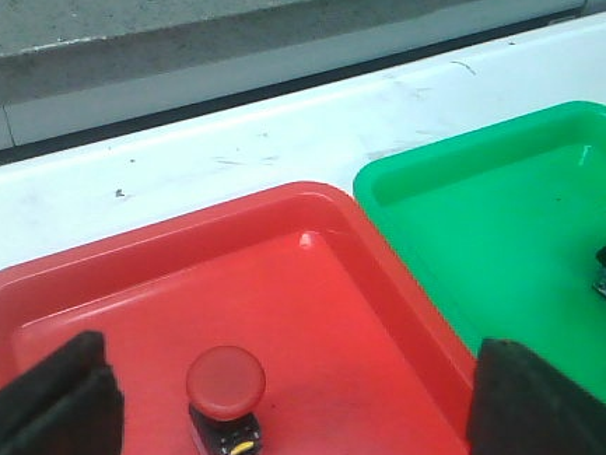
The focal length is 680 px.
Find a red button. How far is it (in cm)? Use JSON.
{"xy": [224, 380], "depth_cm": 32.6}
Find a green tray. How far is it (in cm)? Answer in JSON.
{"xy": [494, 214], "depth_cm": 52.4}
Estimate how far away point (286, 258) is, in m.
0.48
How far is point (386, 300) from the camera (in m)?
0.44
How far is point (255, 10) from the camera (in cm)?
51.8
